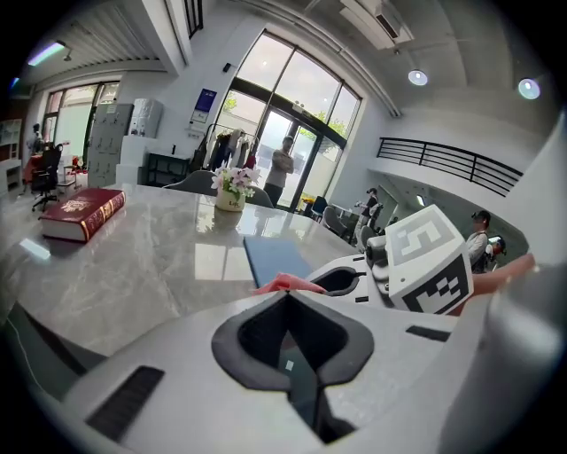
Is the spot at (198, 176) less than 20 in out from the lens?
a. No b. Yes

a. No

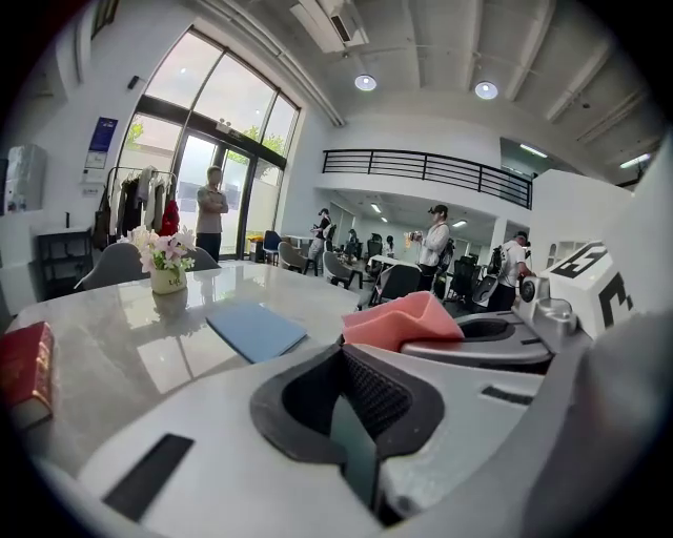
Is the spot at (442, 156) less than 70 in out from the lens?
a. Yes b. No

b. No

